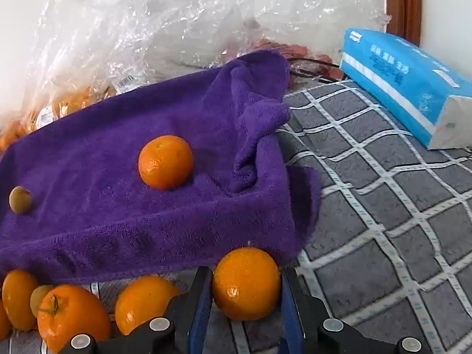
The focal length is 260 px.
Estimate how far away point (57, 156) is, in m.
0.26
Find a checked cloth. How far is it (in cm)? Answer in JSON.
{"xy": [433, 238], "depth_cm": 12.2}
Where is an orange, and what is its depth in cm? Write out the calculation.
Location: (247, 283)
Edge pixels: (244, 247), (248, 320)
Span in pixels = √((248 − 244)² + (320 − 247)²) = 73 px
Actual span ≈ 3.2 cm
Distance from the camera = focal length × actual span ÷ span in pixels = 260 × 3.2 ÷ 73 = 11.4 cm
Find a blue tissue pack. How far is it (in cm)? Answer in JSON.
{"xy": [412, 87], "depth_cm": 16.6}
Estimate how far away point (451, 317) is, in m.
0.09
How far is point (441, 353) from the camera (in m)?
0.08
